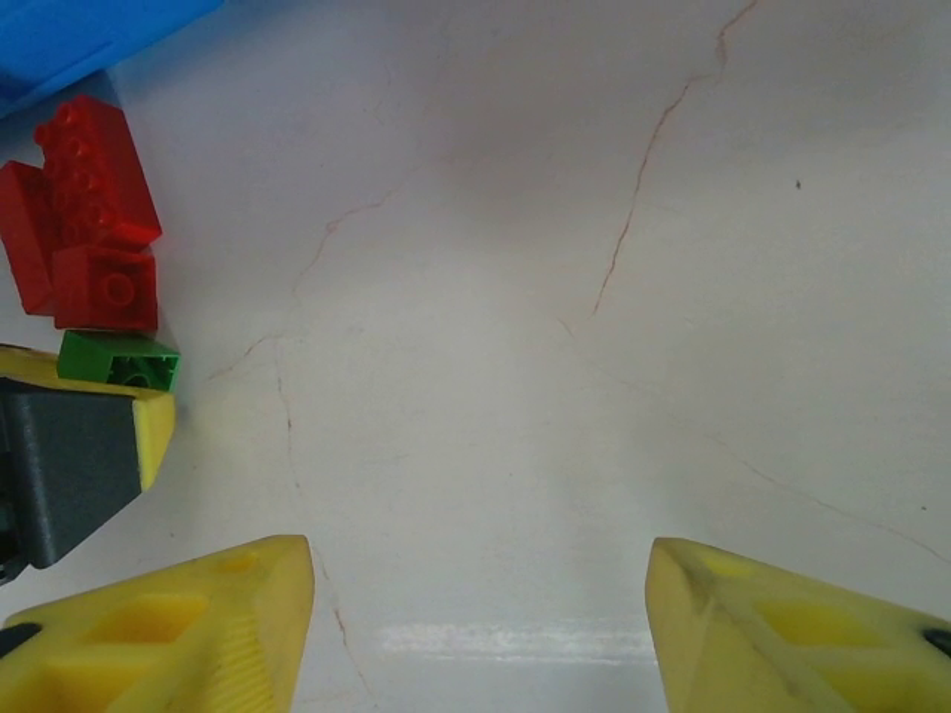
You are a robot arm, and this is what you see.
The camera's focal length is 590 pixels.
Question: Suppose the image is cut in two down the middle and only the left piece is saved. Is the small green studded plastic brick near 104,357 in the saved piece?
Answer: yes

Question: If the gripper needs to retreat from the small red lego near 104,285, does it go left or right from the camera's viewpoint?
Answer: right

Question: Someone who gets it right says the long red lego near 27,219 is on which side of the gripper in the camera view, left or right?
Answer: left

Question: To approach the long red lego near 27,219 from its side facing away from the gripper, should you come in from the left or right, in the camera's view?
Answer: left

